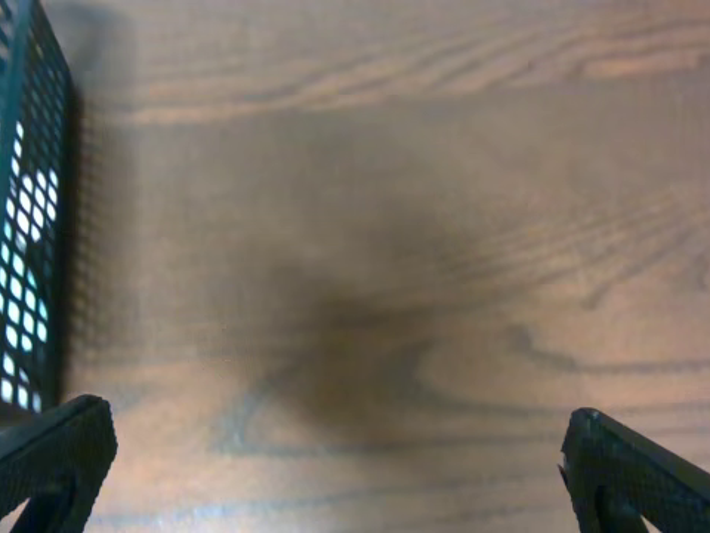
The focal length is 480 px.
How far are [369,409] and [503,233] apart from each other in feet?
0.468

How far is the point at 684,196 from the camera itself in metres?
0.335

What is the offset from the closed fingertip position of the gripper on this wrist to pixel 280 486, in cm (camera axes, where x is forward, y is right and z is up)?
(14.9, -3.4, -7.8)

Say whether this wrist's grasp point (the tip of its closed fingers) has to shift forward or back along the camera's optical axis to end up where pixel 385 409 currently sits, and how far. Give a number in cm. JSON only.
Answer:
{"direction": "forward", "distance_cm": 16.8}

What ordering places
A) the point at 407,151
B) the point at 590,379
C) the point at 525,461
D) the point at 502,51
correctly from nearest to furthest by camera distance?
1. the point at 525,461
2. the point at 590,379
3. the point at 407,151
4. the point at 502,51

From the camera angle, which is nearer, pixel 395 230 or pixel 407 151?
pixel 395 230

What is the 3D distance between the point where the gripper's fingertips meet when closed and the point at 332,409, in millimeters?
172

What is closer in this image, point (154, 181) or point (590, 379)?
point (590, 379)

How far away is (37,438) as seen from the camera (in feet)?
0.247

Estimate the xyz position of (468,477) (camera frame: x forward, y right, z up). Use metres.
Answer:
(0.252, 0.059, -0.110)

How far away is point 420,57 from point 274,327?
0.796 ft

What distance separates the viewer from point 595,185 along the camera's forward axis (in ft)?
1.097

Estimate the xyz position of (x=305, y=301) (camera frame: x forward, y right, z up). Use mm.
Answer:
(286, -30, -21)

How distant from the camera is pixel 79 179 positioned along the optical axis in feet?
1.016

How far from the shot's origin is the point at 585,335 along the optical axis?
0.948 feet

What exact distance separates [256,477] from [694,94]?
41.6 cm

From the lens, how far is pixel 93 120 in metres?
0.331

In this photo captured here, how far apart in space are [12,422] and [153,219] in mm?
142

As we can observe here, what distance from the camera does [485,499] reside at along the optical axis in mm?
248

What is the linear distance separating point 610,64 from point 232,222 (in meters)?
0.320

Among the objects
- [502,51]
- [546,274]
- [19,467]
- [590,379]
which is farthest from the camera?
[502,51]

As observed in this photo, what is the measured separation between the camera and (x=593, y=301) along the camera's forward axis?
0.979 ft

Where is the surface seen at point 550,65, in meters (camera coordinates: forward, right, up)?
(0.381, 0.153, 0.157)

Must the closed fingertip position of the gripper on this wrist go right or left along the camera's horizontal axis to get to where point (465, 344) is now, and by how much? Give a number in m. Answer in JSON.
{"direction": "right", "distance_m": 0.068}

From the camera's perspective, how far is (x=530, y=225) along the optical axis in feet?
1.043

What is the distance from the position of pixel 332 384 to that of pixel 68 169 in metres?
0.223

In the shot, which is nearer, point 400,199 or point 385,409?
point 385,409
